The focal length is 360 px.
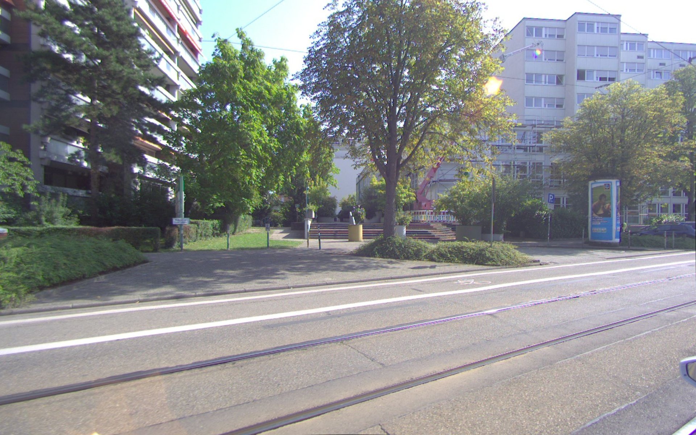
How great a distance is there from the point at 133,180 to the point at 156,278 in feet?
45.3

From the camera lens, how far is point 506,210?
24816 mm

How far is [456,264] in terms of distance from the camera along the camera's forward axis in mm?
11432

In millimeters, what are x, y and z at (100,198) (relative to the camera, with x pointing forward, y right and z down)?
(17824, -12476, -1024)

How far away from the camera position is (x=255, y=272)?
9368mm

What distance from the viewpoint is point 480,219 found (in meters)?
24.7

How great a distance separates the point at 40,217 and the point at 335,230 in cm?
1571

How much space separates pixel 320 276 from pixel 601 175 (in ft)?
66.6

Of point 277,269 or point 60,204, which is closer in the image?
point 277,269

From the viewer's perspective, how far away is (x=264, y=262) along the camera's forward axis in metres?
11.1

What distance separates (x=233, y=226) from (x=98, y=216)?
785 centimetres

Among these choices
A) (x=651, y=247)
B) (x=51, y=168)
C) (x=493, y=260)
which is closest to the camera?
(x=493, y=260)

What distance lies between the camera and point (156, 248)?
13.8 meters

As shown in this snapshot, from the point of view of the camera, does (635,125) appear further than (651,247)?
Yes

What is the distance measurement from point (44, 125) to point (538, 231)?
1161 inches

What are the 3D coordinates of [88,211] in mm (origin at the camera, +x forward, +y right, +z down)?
(18719, -13769, -452)

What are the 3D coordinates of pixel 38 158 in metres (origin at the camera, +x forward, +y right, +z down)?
(18.10, -15.85, -3.01)

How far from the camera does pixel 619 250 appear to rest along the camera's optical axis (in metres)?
17.3

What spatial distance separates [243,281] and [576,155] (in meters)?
24.4

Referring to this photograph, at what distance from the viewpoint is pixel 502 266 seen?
37.4 ft

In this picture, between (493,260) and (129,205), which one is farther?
(129,205)

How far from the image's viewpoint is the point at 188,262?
34.7ft

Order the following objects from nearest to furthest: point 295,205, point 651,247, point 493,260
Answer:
point 493,260, point 651,247, point 295,205
